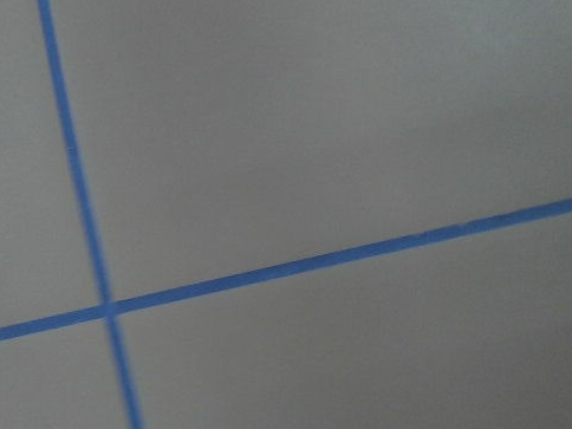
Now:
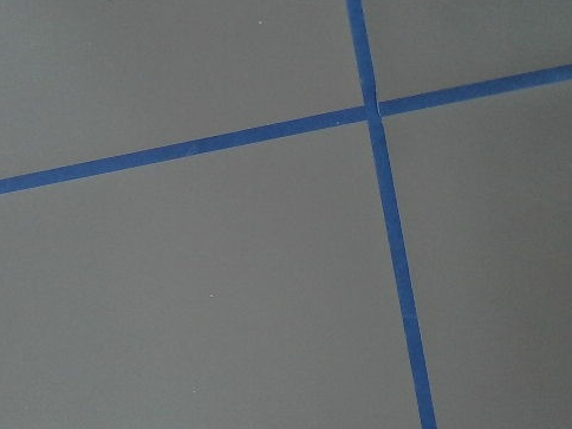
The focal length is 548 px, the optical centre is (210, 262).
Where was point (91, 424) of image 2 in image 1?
out of view
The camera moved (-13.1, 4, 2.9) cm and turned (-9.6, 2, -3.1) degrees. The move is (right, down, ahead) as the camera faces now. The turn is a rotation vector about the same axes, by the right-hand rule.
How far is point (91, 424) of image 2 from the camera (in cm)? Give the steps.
In image 1: out of view, so can't triangulate
Depth ≈ 40.1 cm
